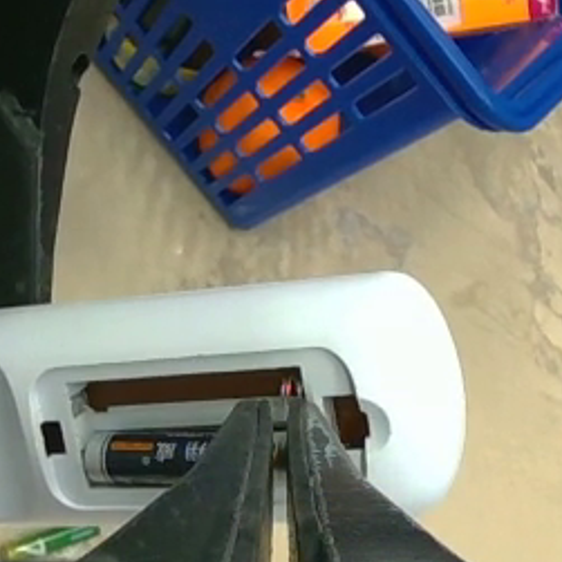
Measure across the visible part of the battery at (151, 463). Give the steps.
Real size: about 1.0 cm
Opposite edges: (150, 430), (152, 486)
Size in the image = sqrt((152 - 150)^2 + (486 - 430)^2) = 56 px
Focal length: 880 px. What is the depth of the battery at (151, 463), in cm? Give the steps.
Distance from the camera = focal length * real size / size in the image = 880 * 1.0 / 56 = 15.7 cm
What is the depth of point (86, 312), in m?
0.16
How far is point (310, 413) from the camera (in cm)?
13.5
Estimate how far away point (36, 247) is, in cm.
18.2
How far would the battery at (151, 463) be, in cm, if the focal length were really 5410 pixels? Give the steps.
Distance from the camera = focal length * real size / size in the image = 5410 * 1.0 / 56 = 96.6 cm
